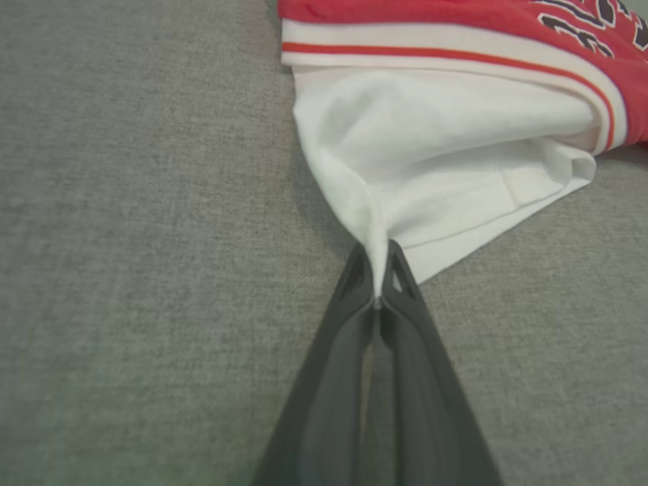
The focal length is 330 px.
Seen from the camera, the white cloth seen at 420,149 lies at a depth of 10.8 centimetres.
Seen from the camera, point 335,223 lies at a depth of 9.9 centimetres.
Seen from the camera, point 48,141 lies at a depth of 9.8 centimetres.
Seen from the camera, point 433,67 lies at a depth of 12.4 centimetres.
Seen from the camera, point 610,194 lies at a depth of 12.3 centimetres.
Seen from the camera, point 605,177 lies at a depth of 12.8 centimetres.
